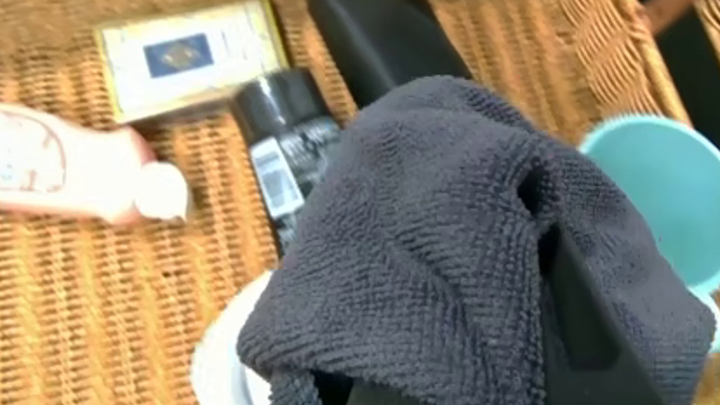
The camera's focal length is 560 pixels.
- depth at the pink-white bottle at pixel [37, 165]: 11.7 in
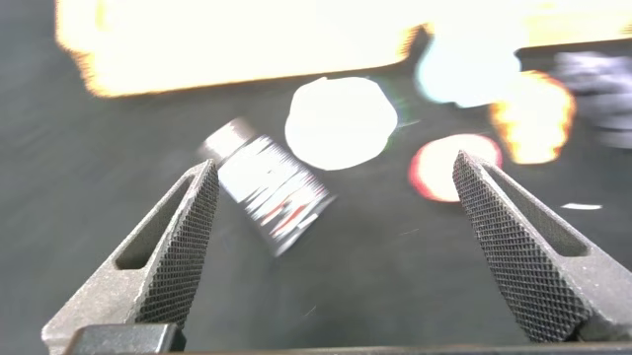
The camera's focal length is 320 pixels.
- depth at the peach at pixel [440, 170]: 12.8 in
